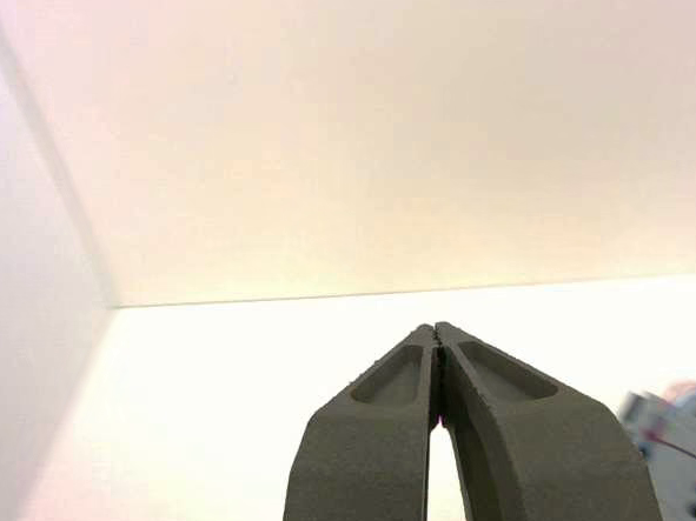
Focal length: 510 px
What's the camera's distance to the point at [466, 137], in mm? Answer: 589
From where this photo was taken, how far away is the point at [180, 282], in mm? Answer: 734
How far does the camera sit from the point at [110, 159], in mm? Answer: 607
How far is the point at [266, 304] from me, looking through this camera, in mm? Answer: 754
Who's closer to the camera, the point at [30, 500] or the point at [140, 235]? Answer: point at [30, 500]
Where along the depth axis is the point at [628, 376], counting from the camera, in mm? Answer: 611
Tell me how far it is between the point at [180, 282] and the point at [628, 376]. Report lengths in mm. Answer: 608
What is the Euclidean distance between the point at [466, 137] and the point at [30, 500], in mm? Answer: 608
